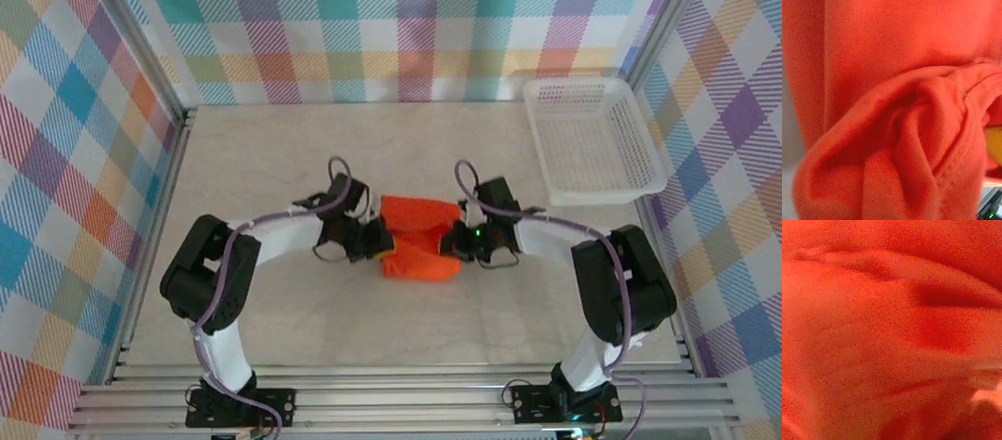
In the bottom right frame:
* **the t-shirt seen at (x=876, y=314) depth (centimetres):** 8
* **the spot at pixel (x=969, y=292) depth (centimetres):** 9
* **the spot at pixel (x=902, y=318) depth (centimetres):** 8
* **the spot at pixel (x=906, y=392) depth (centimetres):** 7
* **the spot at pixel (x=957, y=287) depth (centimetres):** 9
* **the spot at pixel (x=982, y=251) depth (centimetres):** 9
